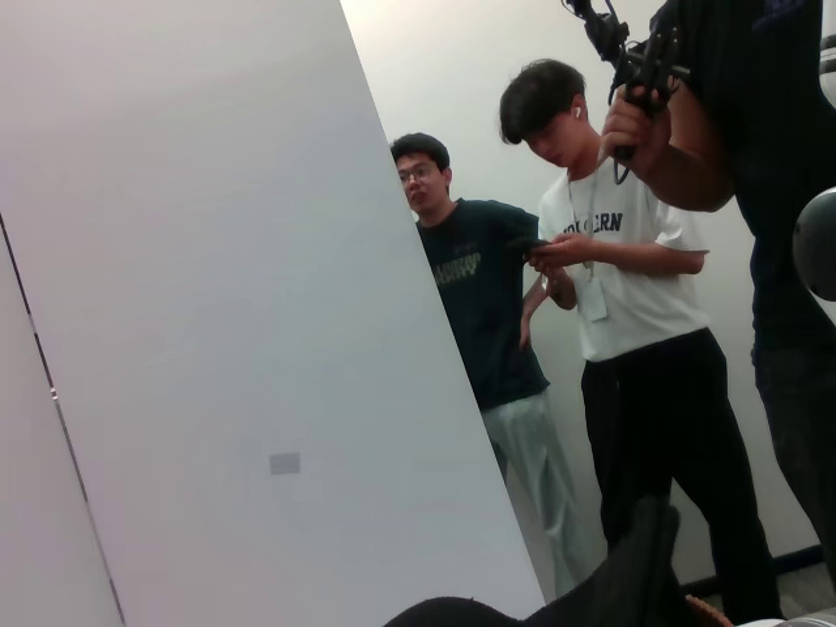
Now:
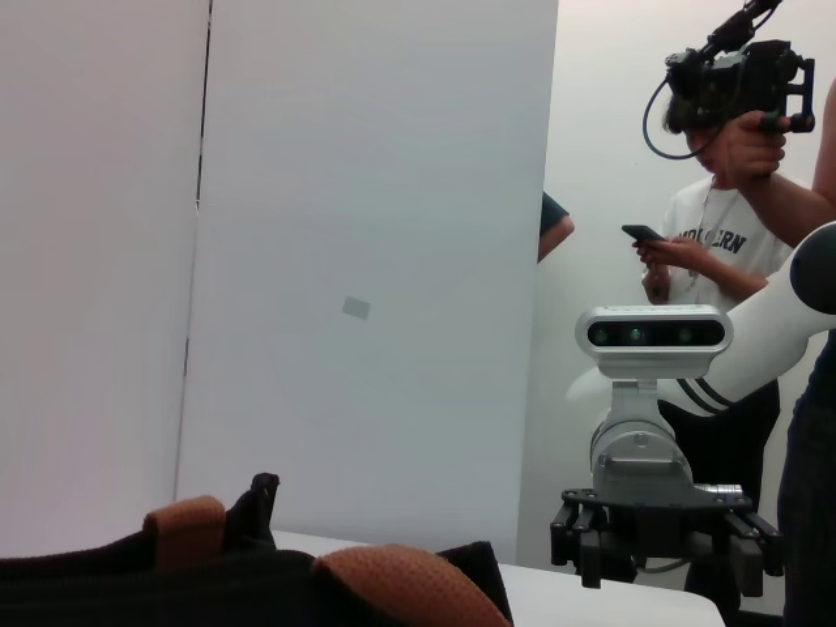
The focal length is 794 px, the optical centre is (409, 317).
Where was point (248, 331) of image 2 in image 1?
[175, 539]
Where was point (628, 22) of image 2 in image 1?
[431, 61]
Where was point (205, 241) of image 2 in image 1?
[87, 460]
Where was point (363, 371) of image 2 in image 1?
[320, 528]
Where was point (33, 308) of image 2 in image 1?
out of view
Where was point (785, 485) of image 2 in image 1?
[775, 439]
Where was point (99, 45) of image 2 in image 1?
out of view
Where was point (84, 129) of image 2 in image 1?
out of view
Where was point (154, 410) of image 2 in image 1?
out of view
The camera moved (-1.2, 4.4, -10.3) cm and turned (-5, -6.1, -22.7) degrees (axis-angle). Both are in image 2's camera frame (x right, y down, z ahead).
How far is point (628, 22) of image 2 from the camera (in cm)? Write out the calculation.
Same point in image 1: (431, 61)
Lens distortion: small
Corrected for the turn = (431, 61) rotated by (5, 6.1, 22.7) degrees = (632, 26)
Disparity in x = 632 - 628 = 4 px, too small to triangulate
Depth: about 221.5 cm
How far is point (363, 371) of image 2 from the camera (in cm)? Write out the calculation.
Same point in image 1: (320, 528)
Lens distortion: small
Corrected for the turn = (320, 528) rotated by (5, 6.1, 22.7) degrees = (345, 422)
Disparity in y = 422 - 371 = 51 px
Pixels from centre = 422 - 317 = 105 px
Depth = (focal length * move down - pixels from centre * move ahead) / disparity = (794 * 4.4 - 105 * (-10.3)) / 51 = (3493.6 - (-1081.5)) / 51 = 4575.1 / 51 = 89.7 cm
